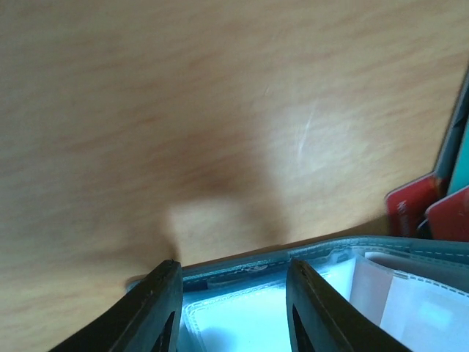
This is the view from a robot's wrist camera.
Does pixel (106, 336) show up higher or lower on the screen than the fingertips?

Pixel (106, 336) is lower in the camera image.

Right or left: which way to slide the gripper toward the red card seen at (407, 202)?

Easy: right.

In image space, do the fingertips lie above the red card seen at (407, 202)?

No.

